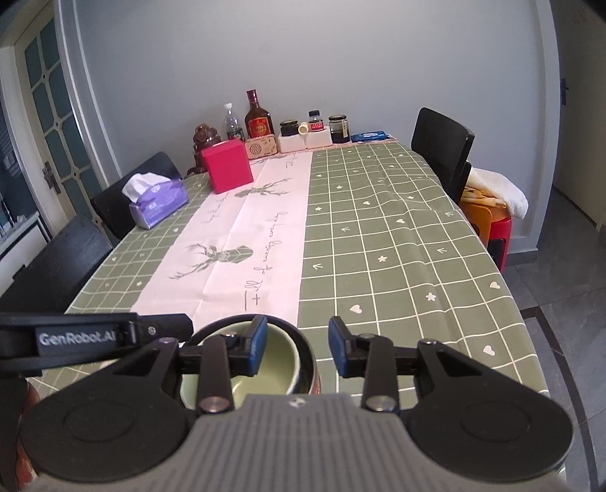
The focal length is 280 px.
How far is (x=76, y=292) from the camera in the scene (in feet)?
1.716

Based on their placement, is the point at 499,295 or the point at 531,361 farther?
the point at 499,295

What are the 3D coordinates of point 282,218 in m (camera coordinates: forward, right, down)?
(0.576, -0.033, -0.077)

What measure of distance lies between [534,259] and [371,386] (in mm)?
1756

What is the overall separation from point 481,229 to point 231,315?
838mm

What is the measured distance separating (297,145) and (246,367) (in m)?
0.968

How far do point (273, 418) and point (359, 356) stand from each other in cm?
4.8

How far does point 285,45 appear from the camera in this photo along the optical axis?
2.694 feet

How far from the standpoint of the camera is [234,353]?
0.301ft

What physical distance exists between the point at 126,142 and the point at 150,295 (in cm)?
102.3

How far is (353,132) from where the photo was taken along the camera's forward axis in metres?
0.998

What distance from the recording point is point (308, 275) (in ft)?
1.369

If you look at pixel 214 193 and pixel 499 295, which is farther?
pixel 214 193

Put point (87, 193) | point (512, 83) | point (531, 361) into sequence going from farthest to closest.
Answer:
point (87, 193)
point (512, 83)
point (531, 361)

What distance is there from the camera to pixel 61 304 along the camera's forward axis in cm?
47.0

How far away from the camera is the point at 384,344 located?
0.294ft

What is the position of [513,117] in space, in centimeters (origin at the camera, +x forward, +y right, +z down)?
(84.4, 91.8, -59.4)

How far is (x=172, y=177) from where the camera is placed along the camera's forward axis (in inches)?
38.54

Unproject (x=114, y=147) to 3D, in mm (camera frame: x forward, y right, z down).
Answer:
(1095, -892, -526)

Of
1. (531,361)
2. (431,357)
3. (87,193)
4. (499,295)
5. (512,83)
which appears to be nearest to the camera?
(431,357)

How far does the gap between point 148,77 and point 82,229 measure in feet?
2.446

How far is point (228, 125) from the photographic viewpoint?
98.0 cm

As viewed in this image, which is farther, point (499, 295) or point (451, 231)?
point (451, 231)
